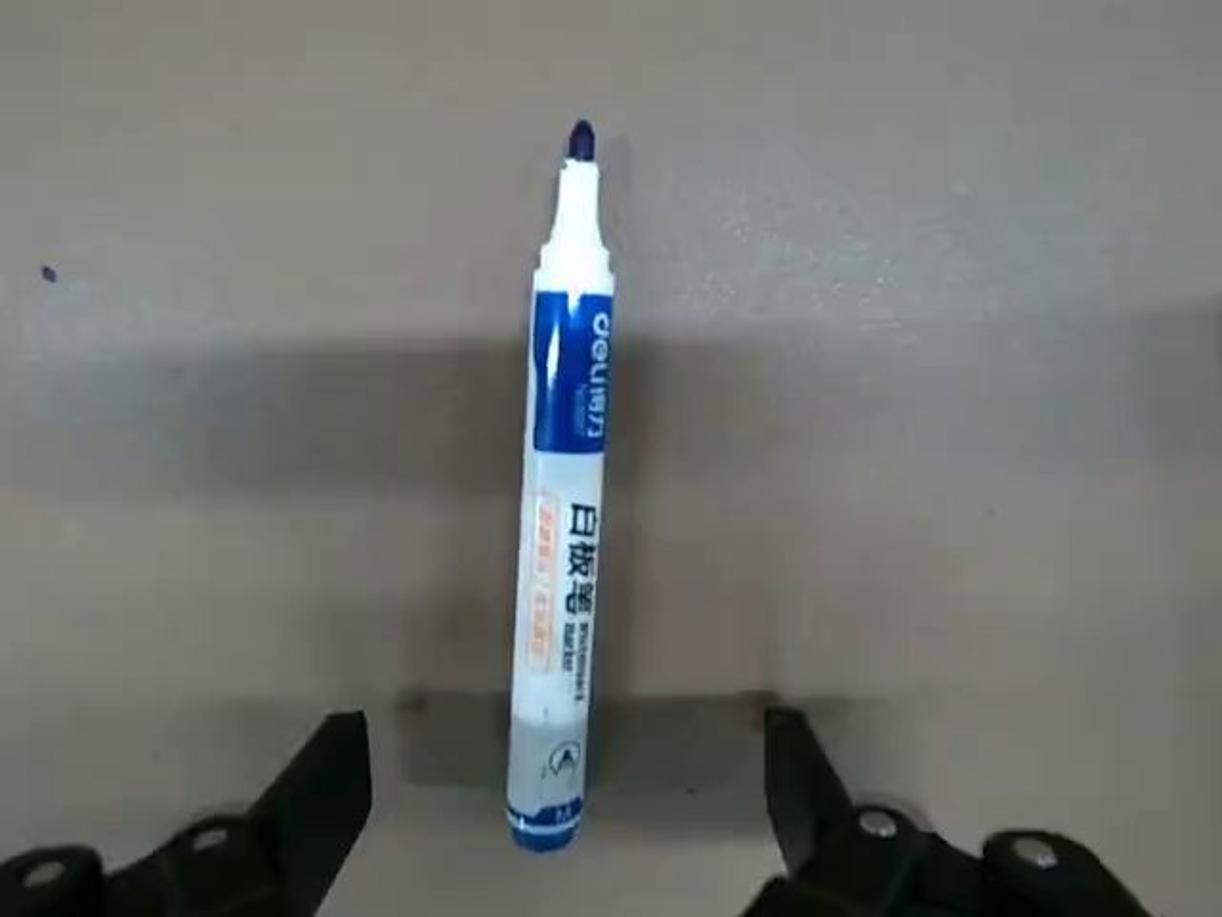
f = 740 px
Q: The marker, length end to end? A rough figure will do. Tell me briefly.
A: My estimate is 14 centimeters.
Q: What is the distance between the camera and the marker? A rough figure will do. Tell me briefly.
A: About 13 centimeters.
